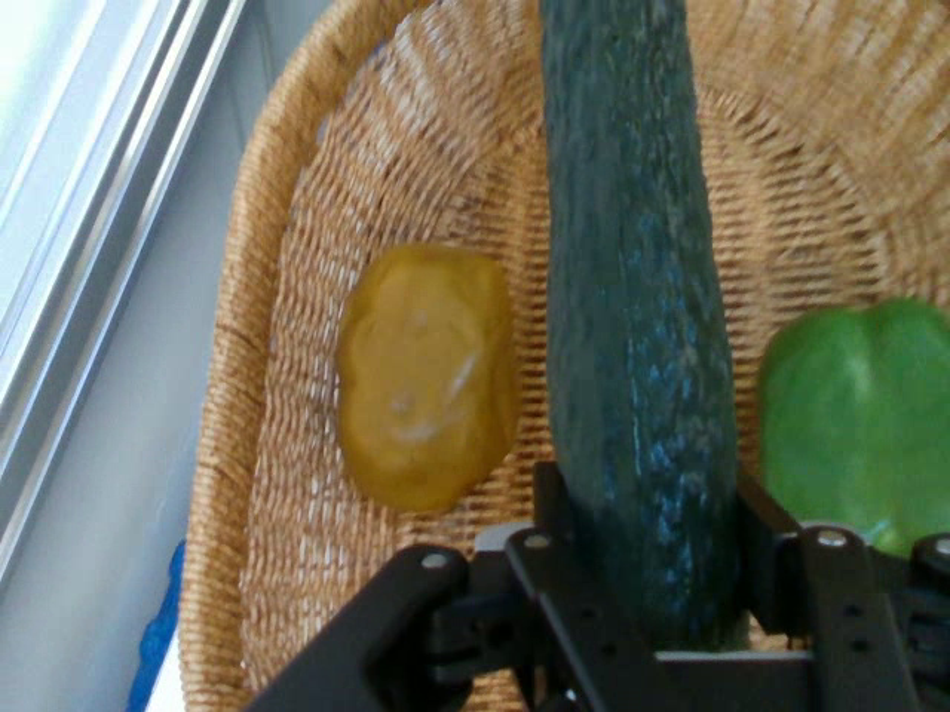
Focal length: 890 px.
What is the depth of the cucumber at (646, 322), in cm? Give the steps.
True size ≈ 3.2 cm
Edge pixels: (547, 329), (724, 318)
Size in the image = √((724 - 547)² + (329 - 318)²) = 177 px
Distance from the camera = focal length × true size / size in the image = 890 × 3.2 / 177 = 16.1 cm
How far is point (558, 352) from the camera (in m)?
0.166
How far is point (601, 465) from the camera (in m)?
0.153
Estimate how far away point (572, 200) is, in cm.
16.4
